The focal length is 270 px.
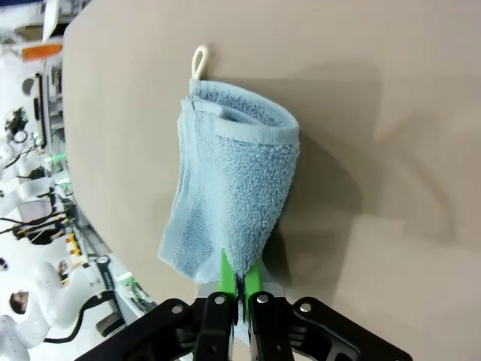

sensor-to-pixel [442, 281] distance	130 mm
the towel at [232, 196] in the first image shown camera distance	140 mm
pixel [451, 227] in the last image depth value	122 mm
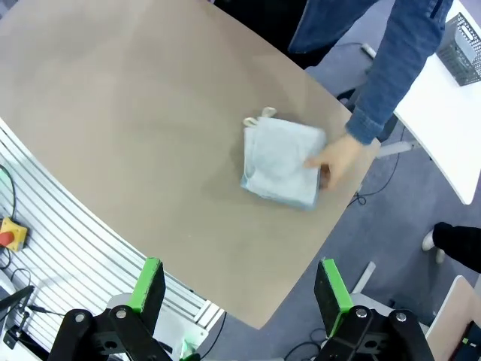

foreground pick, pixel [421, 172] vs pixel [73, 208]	Pixel [73, 208]
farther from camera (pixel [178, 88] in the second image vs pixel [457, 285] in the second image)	Pixel [457, 285] in the second image
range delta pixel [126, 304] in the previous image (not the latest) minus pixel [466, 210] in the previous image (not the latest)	916 mm
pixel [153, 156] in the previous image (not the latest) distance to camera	337 mm
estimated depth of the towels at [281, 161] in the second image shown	579 mm
